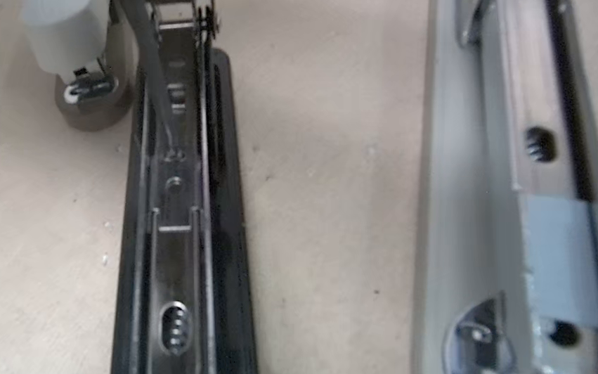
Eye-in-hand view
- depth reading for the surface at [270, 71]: 162 millimeters
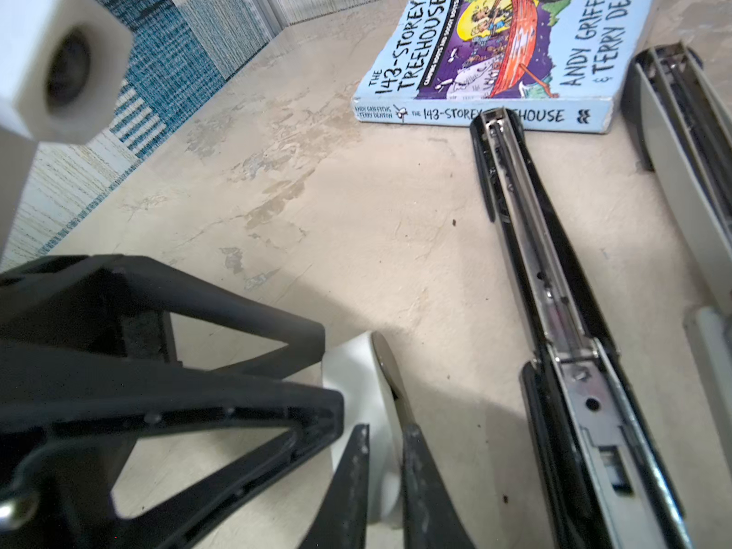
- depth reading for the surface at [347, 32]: 439 millimeters
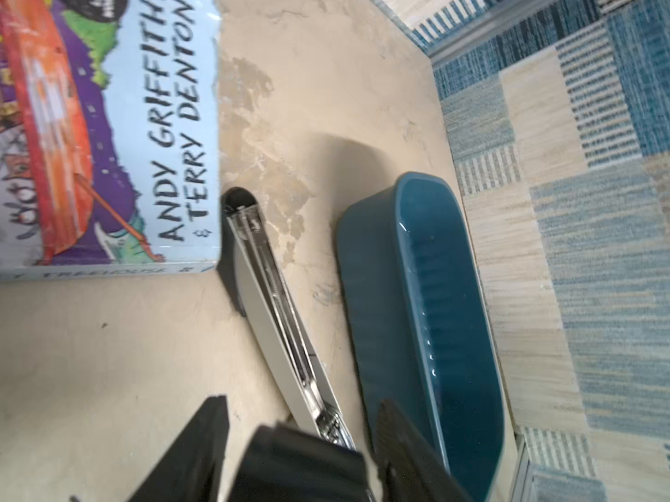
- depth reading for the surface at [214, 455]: 75 millimeters
